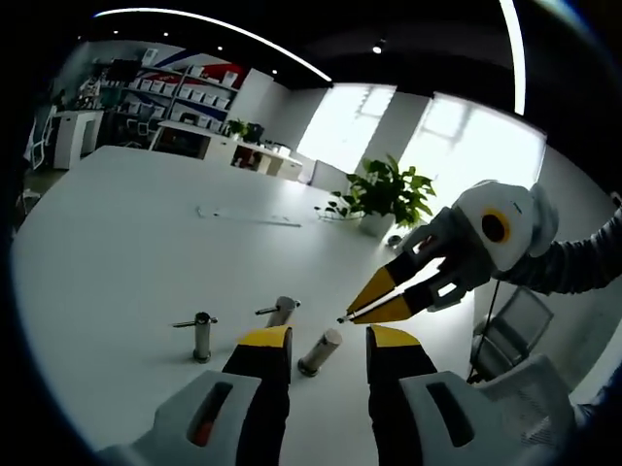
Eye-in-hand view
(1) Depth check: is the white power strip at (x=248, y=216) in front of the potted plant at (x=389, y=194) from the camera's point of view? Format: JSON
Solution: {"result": true}
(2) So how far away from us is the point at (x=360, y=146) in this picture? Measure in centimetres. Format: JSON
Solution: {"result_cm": 324.3}
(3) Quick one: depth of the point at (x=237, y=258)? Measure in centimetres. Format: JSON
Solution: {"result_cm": 32.5}
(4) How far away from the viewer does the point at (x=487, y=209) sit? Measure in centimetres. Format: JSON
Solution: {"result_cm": 11.2}
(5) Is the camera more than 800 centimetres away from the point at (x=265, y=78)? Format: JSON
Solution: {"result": false}
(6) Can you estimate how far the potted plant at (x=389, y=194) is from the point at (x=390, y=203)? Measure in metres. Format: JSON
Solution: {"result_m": 0.039}
